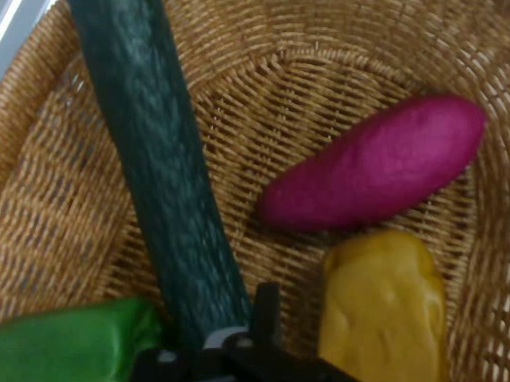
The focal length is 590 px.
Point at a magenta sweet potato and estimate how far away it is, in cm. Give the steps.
Location: (377, 166)
Opposite edges: (284, 229), (479, 107)
Size in the image = sqrt((479 - 284)^2 + (229 - 107)^2) = 230 px
True size ≈ 10.8 cm
Depth = focal length * true size / size in the image = 590 * 10.8 / 230 = 27.7 cm
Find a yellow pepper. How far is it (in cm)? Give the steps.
Location: (386, 301)
Opposite edges: (321, 316), (444, 310)
Size in the image = sqrt((444 - 321)^2 + (316 - 310)^2) = 123 px
True size ≈ 5.0 cm
Depth = focal length * true size / size in the image = 590 * 5.0 / 123 = 24.0 cm
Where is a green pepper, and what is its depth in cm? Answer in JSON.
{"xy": [76, 359], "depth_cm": 23.6}
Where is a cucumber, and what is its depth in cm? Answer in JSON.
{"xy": [154, 156], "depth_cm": 23.3}
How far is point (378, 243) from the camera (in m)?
0.252
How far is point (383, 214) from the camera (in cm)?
27.1
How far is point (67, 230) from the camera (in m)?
0.292
